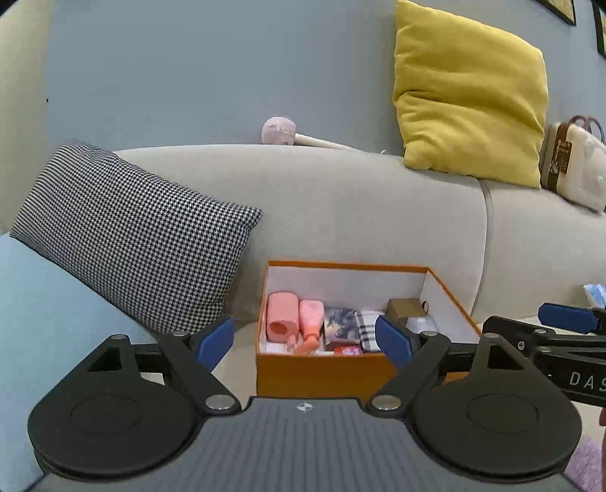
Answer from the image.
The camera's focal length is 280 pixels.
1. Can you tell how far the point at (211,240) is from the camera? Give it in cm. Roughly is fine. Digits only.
39
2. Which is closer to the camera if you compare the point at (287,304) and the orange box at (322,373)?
orange box at (322,373)
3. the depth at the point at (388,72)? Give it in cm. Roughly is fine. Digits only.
53
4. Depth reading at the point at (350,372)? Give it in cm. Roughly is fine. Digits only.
29
